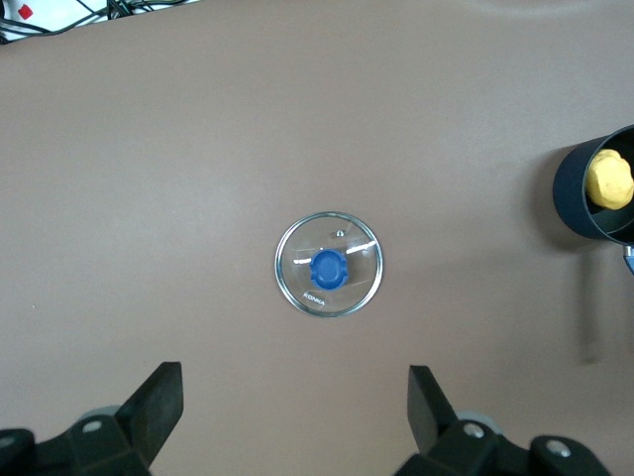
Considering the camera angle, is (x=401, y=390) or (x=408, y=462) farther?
(x=401, y=390)

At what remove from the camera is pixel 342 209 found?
62.0cm

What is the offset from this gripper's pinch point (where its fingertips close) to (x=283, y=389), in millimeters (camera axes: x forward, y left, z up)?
(476, 50, -183)

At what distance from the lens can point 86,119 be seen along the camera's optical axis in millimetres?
618

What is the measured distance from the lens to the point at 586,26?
23.41 inches

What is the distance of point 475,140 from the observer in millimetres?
609

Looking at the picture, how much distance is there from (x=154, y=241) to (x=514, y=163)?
0.597 m

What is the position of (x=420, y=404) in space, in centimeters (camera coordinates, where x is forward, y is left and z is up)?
(13.0, -3.4, -5.5)

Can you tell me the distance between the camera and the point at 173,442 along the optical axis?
65.0 centimetres

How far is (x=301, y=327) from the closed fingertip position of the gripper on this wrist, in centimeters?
47.6

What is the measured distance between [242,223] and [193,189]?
0.314 ft

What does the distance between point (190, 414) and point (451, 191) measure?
1.865ft

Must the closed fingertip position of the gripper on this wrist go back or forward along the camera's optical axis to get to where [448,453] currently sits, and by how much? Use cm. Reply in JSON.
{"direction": "back", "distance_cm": 6.9}

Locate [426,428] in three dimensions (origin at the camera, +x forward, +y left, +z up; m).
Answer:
(0.124, -0.035, -0.061)

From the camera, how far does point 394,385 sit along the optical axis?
636 millimetres

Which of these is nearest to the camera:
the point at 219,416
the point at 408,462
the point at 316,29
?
the point at 408,462

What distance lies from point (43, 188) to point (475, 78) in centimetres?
72.3

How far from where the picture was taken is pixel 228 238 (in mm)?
626

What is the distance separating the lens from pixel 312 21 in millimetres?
602

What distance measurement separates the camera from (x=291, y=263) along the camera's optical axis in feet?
2.057

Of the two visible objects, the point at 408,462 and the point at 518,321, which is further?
the point at 518,321

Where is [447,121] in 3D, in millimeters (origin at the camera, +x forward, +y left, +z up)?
(608, -202, 192)

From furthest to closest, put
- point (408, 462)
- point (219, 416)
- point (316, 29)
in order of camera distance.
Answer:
point (219, 416) > point (316, 29) > point (408, 462)

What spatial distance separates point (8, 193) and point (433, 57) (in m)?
0.725

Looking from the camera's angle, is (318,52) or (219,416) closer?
(318,52)

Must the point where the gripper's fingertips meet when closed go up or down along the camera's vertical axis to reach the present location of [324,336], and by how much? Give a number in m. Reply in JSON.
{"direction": "down", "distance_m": 0.093}

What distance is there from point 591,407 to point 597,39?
0.591 meters
